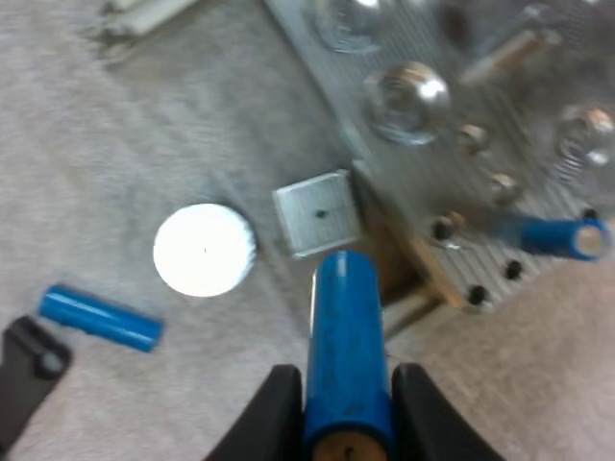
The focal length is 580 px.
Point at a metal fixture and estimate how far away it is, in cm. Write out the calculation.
Pixel: (408, 95)
Edges: (369, 107), (448, 100)
Size in the image = sqrt((448 - 369)^2 + (107 - 100)^2) = 79 px
Real size ≈ 3.9 cm
Depth = focal length * real size / size in the image = 580 * 3.9 / 79 = 28.6 cm
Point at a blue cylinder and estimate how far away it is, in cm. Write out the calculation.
Pixel: (73, 309)
Edges: (42, 298), (158, 340)
Size in the image = sqrt((158 - 42)^2 + (340 - 298)^2) = 123 px
Real size ≈ 6.5 cm
Depth = focal length * real size / size in the image = 580 * 6.5 / 123 = 30.7 cm
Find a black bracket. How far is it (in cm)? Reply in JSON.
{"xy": [36, 360], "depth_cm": 32.1}
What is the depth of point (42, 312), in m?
0.32
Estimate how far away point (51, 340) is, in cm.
33.0
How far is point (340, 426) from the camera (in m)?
0.09
